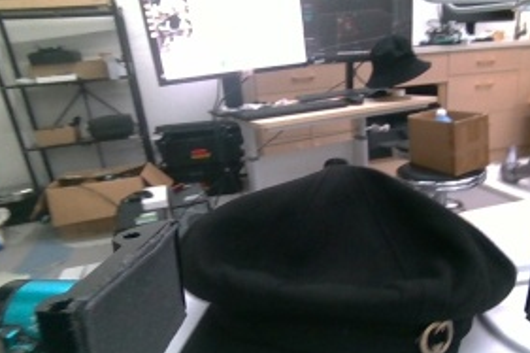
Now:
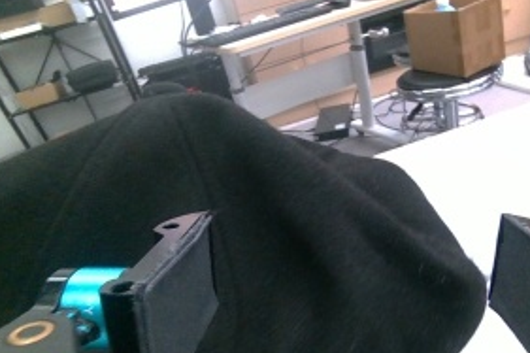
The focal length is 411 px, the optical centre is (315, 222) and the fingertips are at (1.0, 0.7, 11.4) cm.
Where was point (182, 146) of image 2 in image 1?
[358, 192]
